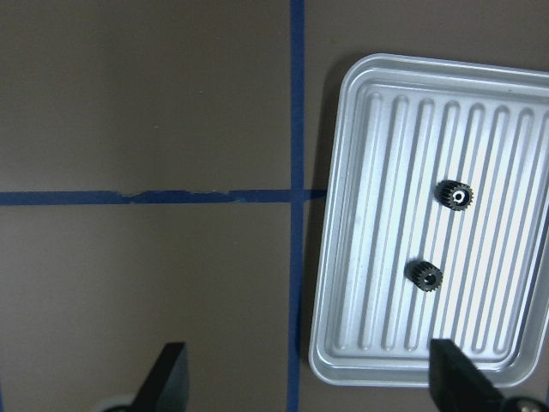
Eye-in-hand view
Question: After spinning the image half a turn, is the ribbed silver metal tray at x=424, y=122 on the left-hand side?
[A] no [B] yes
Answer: B

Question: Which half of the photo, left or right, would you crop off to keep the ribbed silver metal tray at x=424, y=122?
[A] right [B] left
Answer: B

